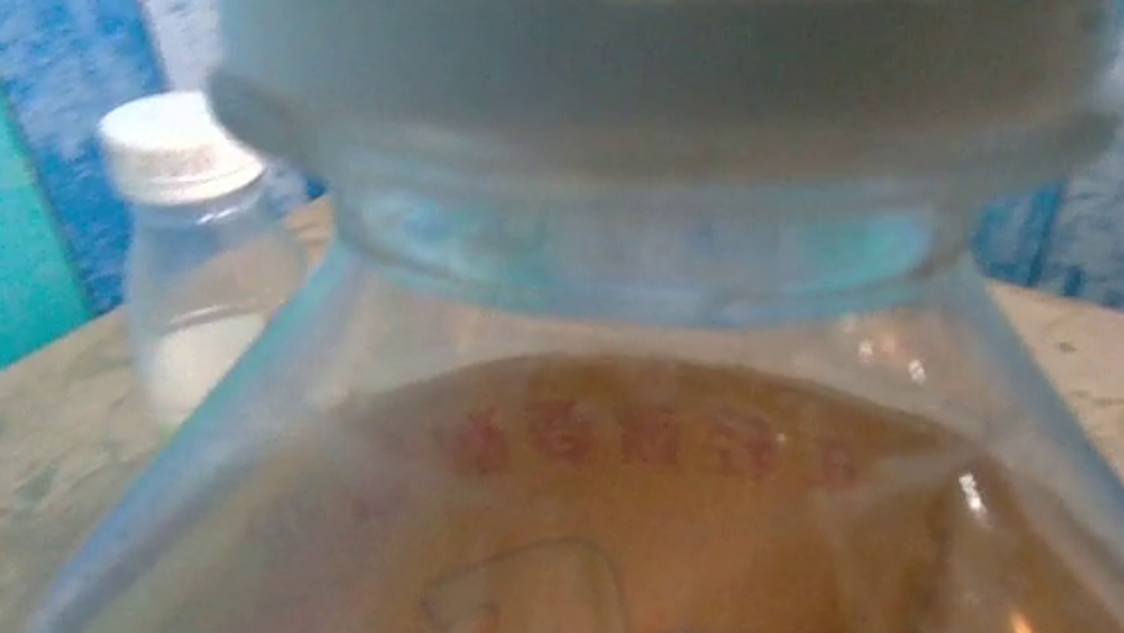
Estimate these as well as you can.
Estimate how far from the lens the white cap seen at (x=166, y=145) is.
23.2 centimetres, roughly.
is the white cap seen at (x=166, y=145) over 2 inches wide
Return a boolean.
false
